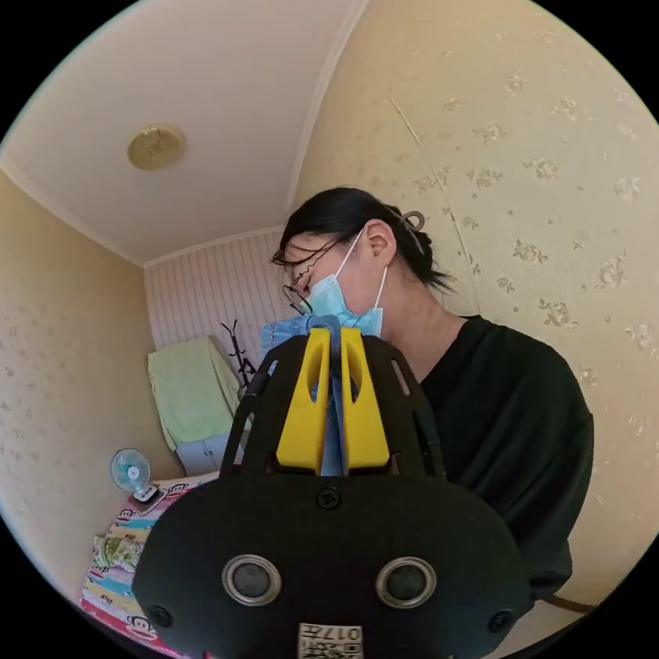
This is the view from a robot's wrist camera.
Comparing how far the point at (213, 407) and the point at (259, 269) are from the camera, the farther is the point at (259, 269).
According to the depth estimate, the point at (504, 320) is 0.48 metres from the camera.
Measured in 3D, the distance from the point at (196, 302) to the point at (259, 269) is 0.83 metres.
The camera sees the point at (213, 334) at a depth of 2.19 metres.
